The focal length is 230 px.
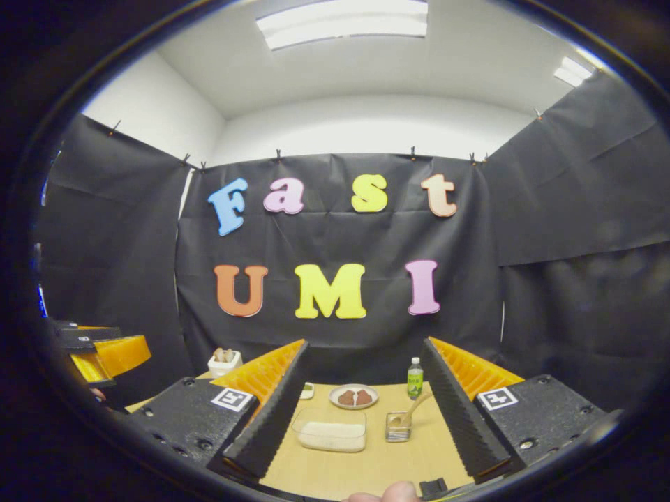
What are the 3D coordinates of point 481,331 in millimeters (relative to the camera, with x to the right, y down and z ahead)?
(747, 482, 918)

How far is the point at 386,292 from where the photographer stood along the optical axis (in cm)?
108.0

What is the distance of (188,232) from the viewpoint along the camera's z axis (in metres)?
1.083

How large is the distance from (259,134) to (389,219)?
1.757 m

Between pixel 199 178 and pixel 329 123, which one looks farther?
pixel 329 123

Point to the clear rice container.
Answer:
(331, 429)

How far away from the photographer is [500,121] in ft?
5.608

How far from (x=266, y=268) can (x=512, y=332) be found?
1.344 metres

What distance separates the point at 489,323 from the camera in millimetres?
919

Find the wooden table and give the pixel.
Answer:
(405, 460)

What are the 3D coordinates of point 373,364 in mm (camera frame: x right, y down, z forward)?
(178, 650, 991)

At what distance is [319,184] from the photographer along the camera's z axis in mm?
1246

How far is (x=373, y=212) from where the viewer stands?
1189 mm

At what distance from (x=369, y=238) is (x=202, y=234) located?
93.8 cm

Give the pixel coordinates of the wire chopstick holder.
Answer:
(397, 431)

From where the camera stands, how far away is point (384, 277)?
3.614ft

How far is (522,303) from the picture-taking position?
788 millimetres

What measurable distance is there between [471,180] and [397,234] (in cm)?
67.4

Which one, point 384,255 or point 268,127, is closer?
point 384,255

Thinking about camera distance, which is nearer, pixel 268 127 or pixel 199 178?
pixel 199 178
